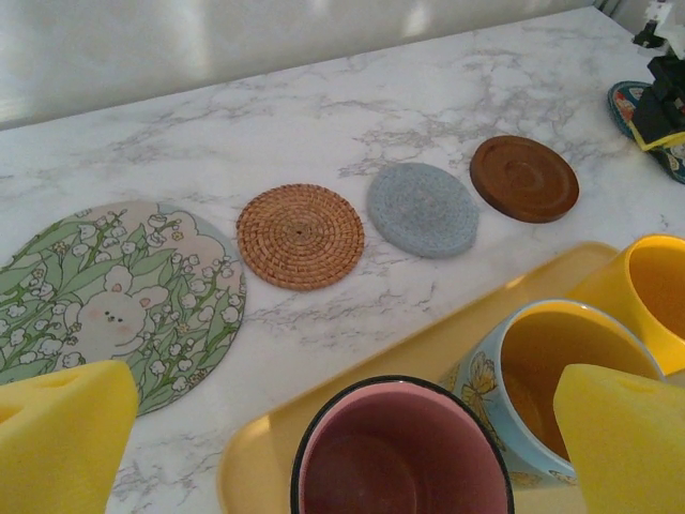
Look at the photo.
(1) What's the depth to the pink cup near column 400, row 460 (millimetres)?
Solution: 260 millimetres.
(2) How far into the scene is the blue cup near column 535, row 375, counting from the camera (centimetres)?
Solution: 28.0 centimetres.
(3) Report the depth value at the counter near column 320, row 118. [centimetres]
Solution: 44.2 centimetres.
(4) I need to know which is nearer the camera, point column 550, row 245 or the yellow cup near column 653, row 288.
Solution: The yellow cup near column 653, row 288.
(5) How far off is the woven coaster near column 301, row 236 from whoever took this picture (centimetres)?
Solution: 35.4 centimetres.
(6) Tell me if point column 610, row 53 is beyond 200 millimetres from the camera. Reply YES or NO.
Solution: YES.
